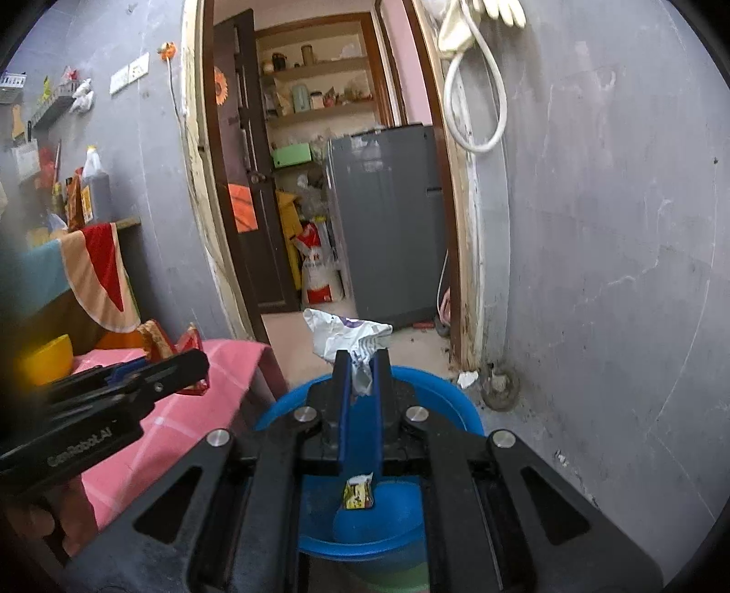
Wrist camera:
Prompt: Is the spot at (261,386) nearer the camera than the spot at (424,275) is?
Response: Yes

Prompt: What's the z-distance of the spot at (413,330) from the camera (mm)? Number only.
Response: 1238

Prompt: Estimate the camera's range to the spot at (244,228). (Unit: mm) Number only.
Response: 1456

Prompt: does the camera sit more than 680 mm from the spot at (435,290)
Response: Yes

Prompt: The spot at (430,239) is how far from the camera (mm)? Number only.
Response: 1112

Prompt: How far is the spot at (413,330) from the spot at (424,275) (mm)? Number only.
Response: 256

